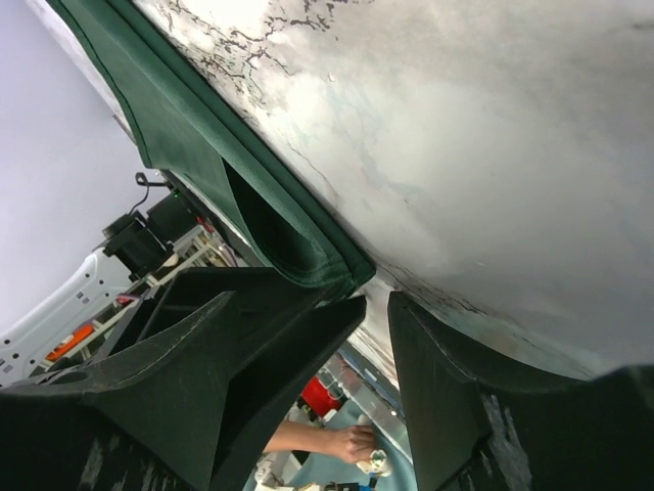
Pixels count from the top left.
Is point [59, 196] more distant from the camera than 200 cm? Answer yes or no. no
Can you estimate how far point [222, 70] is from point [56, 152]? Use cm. 75.3 cm
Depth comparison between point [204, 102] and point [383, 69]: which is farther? point [204, 102]
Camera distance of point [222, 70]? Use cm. 13.3 cm
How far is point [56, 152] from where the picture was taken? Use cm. 71.9 cm
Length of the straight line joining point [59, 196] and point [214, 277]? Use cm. 74.1 cm
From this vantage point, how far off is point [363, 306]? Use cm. 19.0 cm
